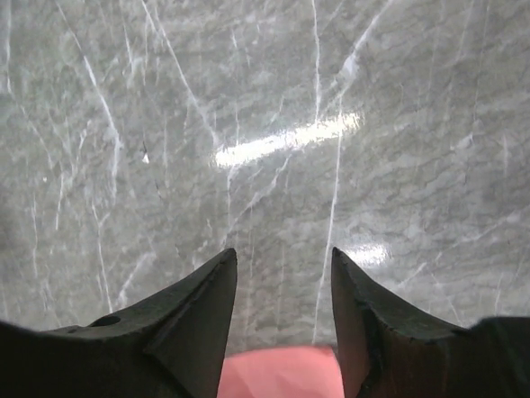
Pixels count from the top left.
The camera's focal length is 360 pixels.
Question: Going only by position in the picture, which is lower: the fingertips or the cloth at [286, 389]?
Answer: The cloth at [286, 389] is lower in the picture.

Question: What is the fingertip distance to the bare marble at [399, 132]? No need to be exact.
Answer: About 7 in from the bare marble at [399, 132].

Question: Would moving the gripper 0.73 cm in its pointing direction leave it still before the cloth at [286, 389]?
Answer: yes

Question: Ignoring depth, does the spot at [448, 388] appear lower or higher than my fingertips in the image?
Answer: In the image, the spot at [448, 388] appears lower than the fingertips.

